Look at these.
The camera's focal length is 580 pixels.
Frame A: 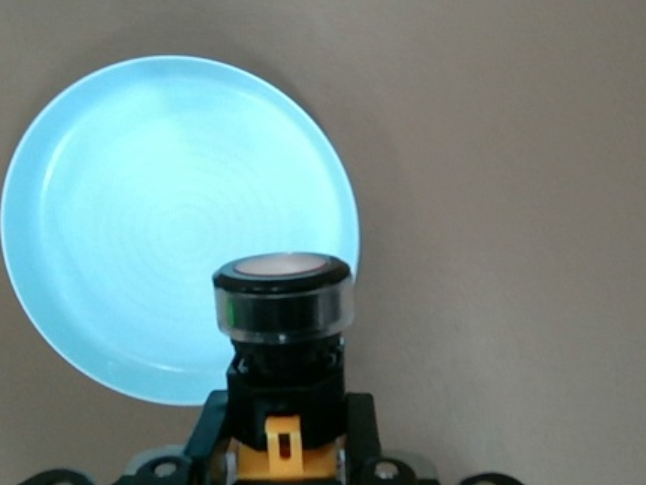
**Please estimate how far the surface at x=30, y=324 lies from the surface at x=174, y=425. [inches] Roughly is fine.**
around 4 in

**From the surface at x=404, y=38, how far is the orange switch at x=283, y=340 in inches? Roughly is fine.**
around 8 in

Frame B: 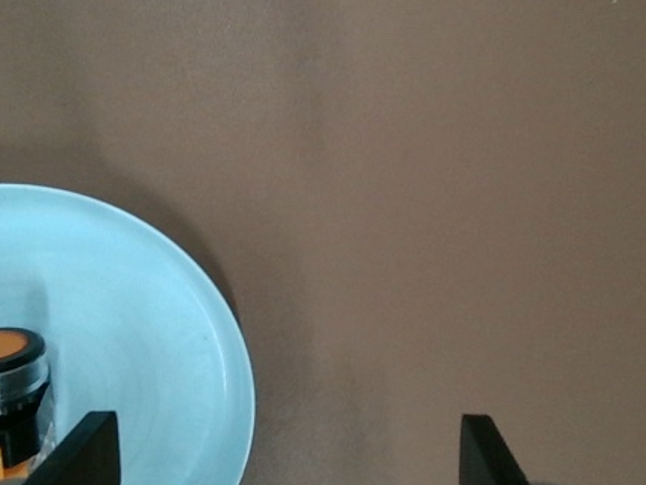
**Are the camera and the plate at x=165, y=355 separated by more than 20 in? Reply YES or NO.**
NO

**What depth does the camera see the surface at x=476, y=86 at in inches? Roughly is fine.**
around 10 in

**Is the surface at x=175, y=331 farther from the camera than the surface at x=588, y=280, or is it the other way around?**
the surface at x=588, y=280

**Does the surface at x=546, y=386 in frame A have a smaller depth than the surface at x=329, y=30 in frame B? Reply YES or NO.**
NO

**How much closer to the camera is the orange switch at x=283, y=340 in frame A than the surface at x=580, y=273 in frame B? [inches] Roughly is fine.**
6 in

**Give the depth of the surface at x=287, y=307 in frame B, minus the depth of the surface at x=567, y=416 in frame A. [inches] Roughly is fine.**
-3 in

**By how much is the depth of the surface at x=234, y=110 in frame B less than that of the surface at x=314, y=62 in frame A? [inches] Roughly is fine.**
2 in

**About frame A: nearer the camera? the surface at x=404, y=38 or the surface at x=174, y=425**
the surface at x=404, y=38

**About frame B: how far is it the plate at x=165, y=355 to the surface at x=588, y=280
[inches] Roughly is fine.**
around 8 in

